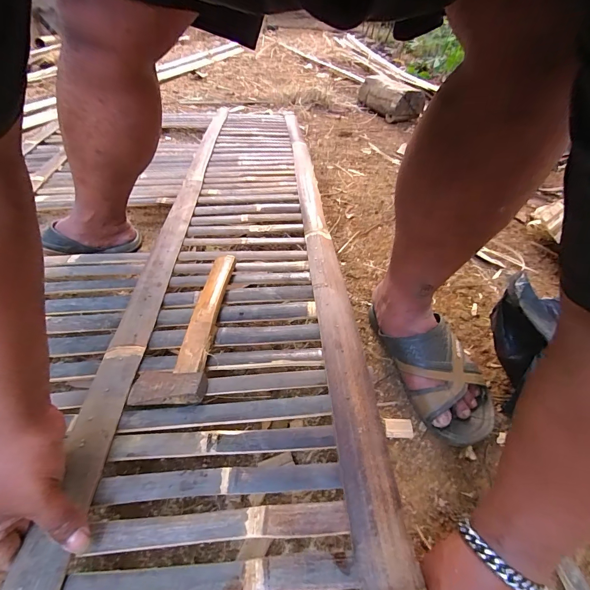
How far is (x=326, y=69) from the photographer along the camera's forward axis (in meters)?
2.158

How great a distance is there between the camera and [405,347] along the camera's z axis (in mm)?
480

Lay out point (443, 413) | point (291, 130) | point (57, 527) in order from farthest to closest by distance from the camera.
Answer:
point (291, 130)
point (443, 413)
point (57, 527)

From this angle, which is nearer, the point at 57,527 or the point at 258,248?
the point at 57,527

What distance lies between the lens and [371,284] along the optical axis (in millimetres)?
663

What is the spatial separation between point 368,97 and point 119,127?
1278 millimetres

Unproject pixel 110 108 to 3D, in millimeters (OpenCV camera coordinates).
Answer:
(-259, -262, 464)

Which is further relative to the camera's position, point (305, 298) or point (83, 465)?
point (305, 298)

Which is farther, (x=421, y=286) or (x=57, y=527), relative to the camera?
(x=421, y=286)

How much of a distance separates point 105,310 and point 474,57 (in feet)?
1.814

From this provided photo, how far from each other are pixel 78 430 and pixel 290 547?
10.33 inches

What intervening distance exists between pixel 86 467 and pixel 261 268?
1.208ft

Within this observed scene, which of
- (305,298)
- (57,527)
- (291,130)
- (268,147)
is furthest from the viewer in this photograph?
(291,130)

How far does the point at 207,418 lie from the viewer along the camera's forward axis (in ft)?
1.223

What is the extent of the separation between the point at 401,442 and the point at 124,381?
1.197 feet

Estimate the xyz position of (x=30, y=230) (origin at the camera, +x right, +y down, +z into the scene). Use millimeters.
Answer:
(-224, -55, 280)

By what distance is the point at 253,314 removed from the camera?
1.615 ft

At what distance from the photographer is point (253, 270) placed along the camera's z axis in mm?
576

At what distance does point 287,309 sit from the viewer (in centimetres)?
49.6

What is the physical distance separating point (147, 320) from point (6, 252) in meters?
0.232

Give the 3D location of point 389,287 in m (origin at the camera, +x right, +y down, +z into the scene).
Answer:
(0.140, -0.011, 0.490)

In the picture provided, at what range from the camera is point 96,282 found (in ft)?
1.789

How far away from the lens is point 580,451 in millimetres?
207
